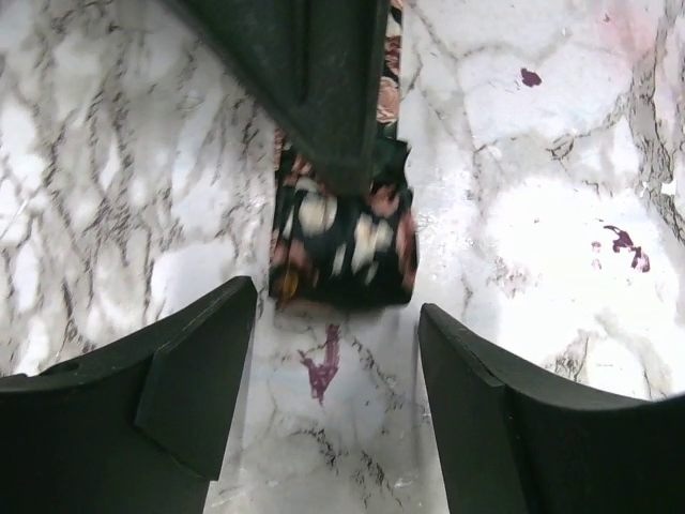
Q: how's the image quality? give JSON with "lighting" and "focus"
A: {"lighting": "bright, with washed-out patches on the right side of the surface", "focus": "somewhat soft, with the dark part at the top blurry"}
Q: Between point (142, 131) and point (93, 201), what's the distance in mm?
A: 32
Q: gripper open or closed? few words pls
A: open, clear gap between lower fingers
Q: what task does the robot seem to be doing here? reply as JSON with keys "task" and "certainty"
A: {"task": "reaching for or handling a dark floral-patterned item on a marbled surface", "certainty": "medium"}
